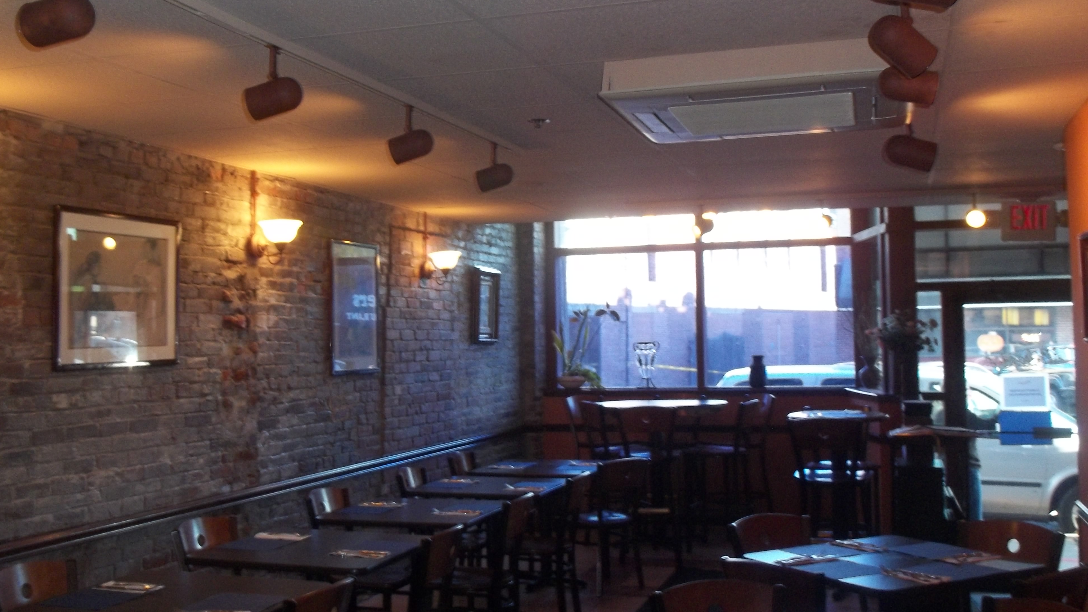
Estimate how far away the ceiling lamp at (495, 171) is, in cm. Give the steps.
Edges: (491, 143), (512, 178)
True span ~ 17.9 cm
Apparent span = sqrt((512 - 491)**2 + (178 - 143)**2) = 41 px
Focal length ~ 1150 px
Depth = focal length * true span / apparent span = 1150 * 17.9 / 41 = 502.1 cm
